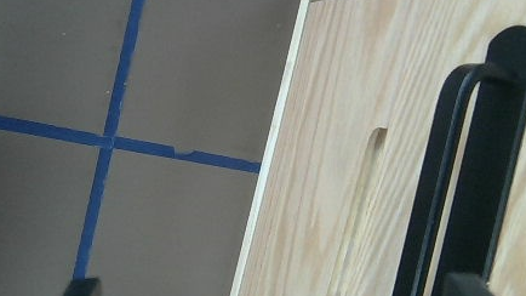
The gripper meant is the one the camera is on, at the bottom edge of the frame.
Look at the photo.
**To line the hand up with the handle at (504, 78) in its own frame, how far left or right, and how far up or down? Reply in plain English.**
It's 10.4 centimeters to the right and 5.3 centimeters up.

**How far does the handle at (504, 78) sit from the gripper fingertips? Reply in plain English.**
Estimated at 15.3 centimeters.

